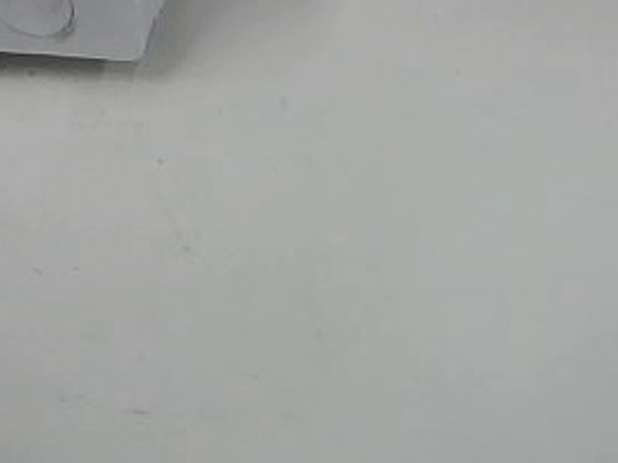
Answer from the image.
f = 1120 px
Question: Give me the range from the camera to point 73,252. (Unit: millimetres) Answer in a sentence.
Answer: Along the camera's viewing axis, point 73,252 is 466mm out.

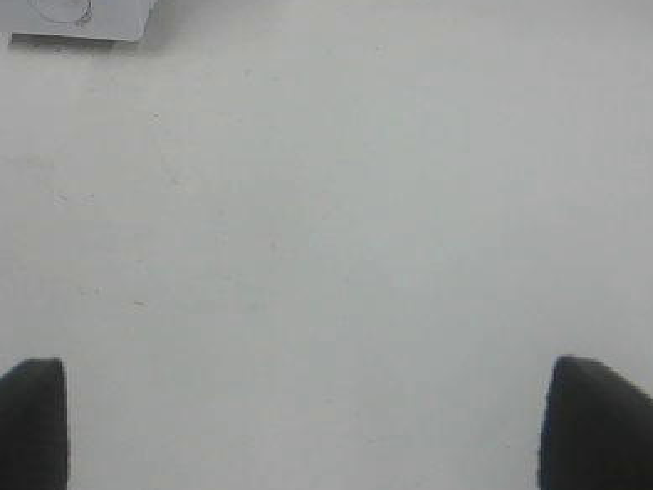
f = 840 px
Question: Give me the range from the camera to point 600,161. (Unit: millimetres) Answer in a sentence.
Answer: Along the camera's viewing axis, point 600,161 is 497mm out.

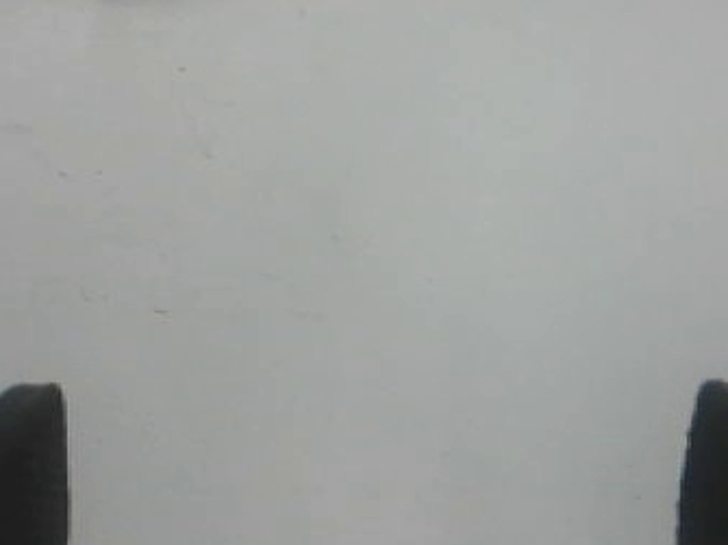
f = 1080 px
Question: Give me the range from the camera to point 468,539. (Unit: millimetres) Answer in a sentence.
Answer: Along the camera's viewing axis, point 468,539 is 375mm out.

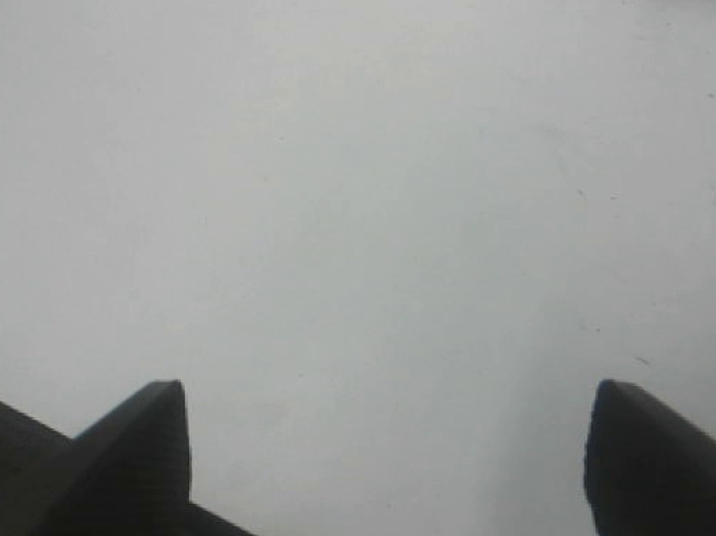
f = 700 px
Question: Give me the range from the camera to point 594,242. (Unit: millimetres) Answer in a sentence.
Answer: Along the camera's viewing axis, point 594,242 is 324mm out.

